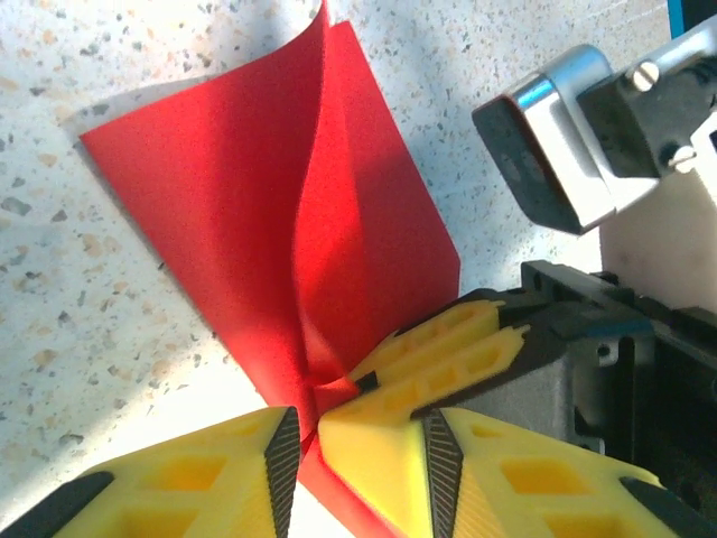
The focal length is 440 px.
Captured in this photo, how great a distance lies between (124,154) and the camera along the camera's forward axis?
0.10 meters

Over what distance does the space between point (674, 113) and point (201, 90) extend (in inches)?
4.39

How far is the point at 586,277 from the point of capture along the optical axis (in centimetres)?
14.3

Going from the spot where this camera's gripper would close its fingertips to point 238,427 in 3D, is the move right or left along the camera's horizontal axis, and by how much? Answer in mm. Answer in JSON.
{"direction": "left", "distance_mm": 23}

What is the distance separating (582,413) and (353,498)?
76 mm

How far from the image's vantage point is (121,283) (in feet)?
0.34

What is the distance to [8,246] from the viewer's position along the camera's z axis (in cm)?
9.0

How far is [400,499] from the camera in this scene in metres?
0.10

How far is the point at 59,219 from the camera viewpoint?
95 millimetres

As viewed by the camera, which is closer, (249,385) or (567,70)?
(567,70)

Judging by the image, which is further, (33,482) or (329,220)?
(329,220)

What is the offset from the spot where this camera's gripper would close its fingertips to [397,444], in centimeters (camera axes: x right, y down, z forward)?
(0.8, 0.7, 0.9)

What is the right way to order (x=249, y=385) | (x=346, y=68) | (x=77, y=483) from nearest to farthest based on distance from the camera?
(x=77, y=483) < (x=249, y=385) < (x=346, y=68)

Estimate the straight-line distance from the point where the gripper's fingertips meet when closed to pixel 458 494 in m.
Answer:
0.03

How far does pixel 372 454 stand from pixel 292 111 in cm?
9.9

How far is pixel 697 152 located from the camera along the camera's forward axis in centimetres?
9.4

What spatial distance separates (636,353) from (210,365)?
0.11 m

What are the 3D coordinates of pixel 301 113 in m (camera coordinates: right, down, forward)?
(-0.017, -0.046, 0.131)

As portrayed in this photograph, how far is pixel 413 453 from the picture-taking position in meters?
0.10

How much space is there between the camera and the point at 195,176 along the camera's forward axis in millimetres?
114

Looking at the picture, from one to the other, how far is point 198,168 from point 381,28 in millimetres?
90

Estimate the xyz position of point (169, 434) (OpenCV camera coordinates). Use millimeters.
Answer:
(-48, 42, 110)

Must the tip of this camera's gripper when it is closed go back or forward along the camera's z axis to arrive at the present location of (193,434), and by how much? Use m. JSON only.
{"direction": "back", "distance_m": 0.018}

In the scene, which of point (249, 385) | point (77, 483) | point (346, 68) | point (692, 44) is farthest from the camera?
point (346, 68)

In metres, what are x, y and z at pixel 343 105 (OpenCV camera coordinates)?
(-0.005, -0.054, 0.145)

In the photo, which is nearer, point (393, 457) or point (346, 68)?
point (393, 457)

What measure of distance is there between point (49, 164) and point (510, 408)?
0.377 ft
